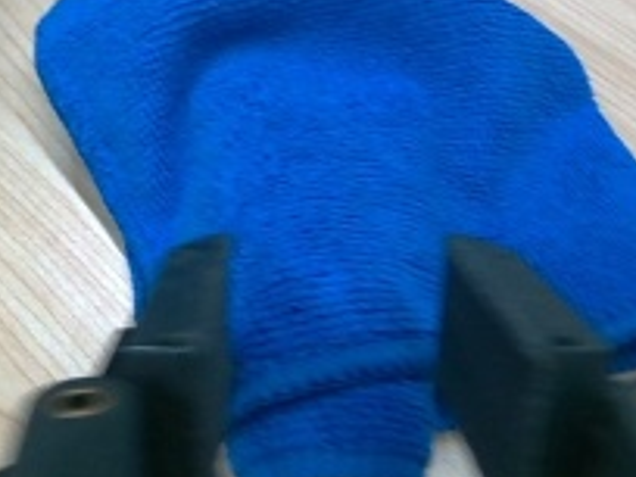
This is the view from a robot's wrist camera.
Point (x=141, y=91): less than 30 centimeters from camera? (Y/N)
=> Y
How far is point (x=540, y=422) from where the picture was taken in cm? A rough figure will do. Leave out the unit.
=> 7
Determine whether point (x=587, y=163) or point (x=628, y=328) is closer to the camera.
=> point (x=628, y=328)
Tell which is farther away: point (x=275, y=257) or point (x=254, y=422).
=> point (x=275, y=257)
